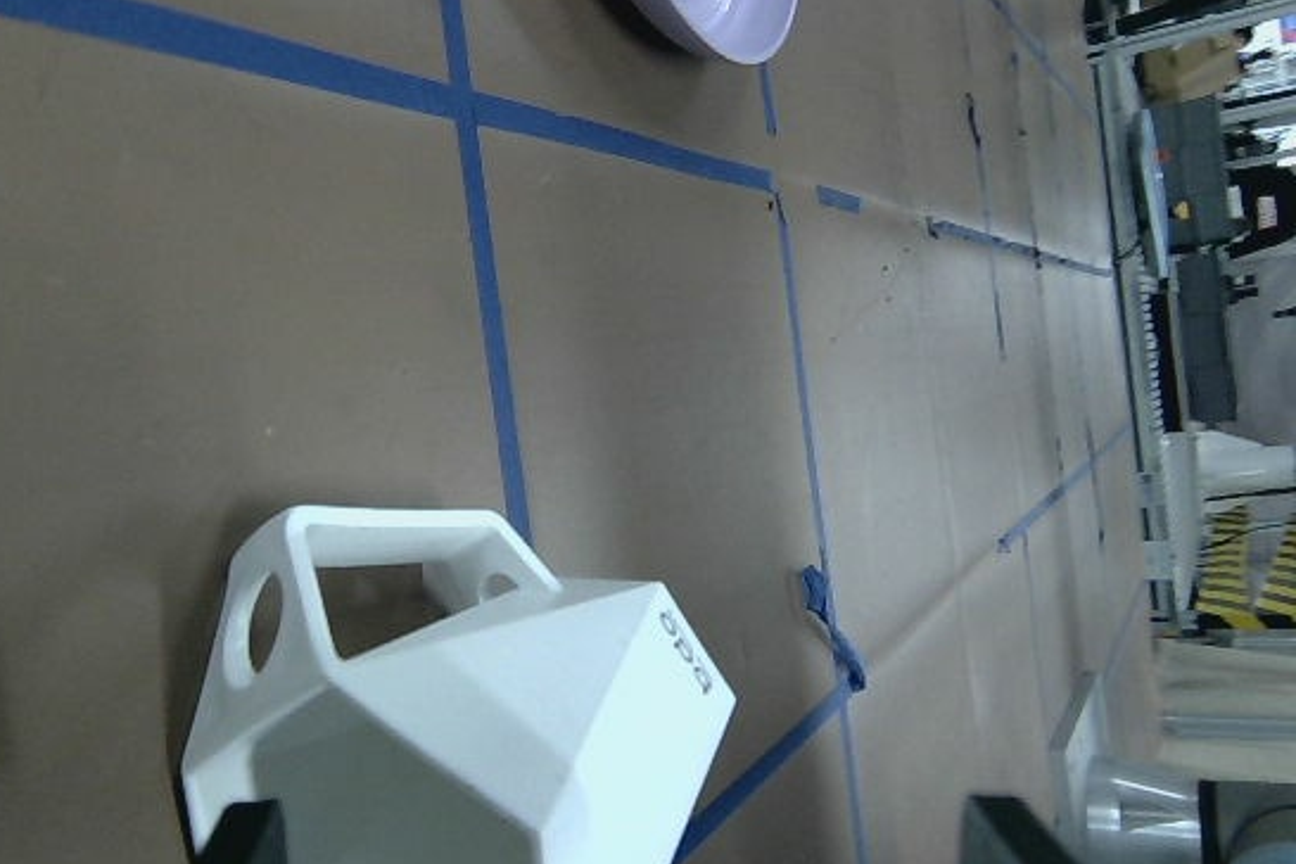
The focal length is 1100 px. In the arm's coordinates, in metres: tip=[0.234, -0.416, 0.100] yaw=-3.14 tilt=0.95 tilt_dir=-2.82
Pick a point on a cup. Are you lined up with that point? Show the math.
Cup: at (466, 782)
Going straight down, the gripper lands at: (477, 791)
Error right in the picture ≈ -0.001 m
Error up in the picture ≈ 0.001 m
Picture right, in the arm's axes = (cos(yaw), sin(yaw)) = (cos(-3.14), sin(-3.14)) = (-1.000, -0.002)
Picture up, in the arm's axes = (-sin(yaw), cos(yaw)) = (0.002, -1.000)
Move = error right × picture right + error up × picture up = -0.001 × (-1.000, -0.002) + 0.001 × (0.002, -1.000) = (0.001, -0.001) m
New position = tip + move = (0.234, -0.416) + (0.001, -0.001) = (0.235, -0.417) m
Distance to move = √(0.001² + (-0.001)²) = 0.001 m
Lined up (within 0.02 m)? 0.001 < 0.02, so yes
